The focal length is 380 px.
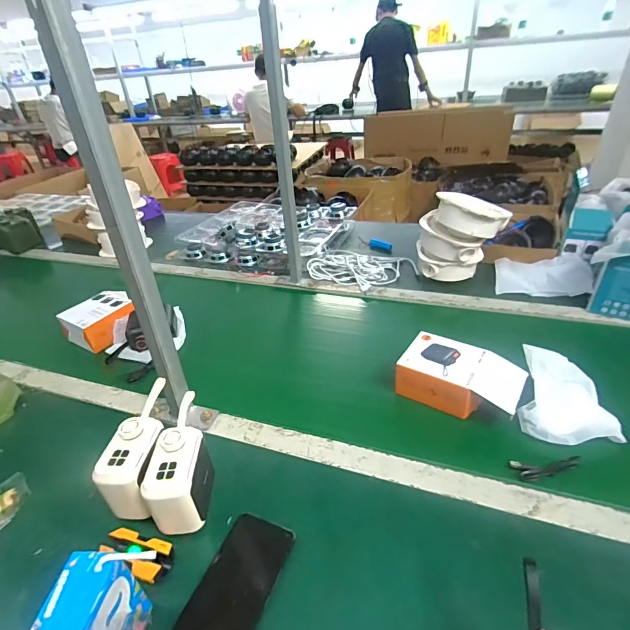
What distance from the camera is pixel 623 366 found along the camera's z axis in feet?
2.43

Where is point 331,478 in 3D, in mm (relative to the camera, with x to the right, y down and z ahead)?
(21, 211, 490)

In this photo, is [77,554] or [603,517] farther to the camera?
[603,517]

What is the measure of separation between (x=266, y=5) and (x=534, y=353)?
0.71 m

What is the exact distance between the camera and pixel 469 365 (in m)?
0.57

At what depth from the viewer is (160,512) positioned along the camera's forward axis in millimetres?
420

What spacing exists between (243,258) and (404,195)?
4.329 ft

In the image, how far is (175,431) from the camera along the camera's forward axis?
44.1cm

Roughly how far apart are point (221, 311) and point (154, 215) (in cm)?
76.3

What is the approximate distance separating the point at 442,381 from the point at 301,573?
30.6cm

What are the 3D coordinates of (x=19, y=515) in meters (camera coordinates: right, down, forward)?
(-0.372, 0.252, 0.479)

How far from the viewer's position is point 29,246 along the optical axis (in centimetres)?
128.3

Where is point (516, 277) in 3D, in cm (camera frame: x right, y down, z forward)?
(43.8, -8.3, 82.8)

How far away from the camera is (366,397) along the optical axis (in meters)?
0.75

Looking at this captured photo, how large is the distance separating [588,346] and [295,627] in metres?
0.74

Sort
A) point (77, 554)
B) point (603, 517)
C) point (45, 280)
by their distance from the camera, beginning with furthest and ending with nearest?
point (45, 280) > point (603, 517) > point (77, 554)

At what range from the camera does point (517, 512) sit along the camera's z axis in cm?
44.4

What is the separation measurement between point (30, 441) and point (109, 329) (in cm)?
25.1

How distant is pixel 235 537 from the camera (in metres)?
0.43

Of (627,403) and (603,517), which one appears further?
(627,403)

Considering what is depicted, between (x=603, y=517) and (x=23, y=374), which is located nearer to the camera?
(x=603, y=517)

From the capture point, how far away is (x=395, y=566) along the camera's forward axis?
39.7cm

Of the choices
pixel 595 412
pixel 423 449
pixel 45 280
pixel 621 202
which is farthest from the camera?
pixel 45 280
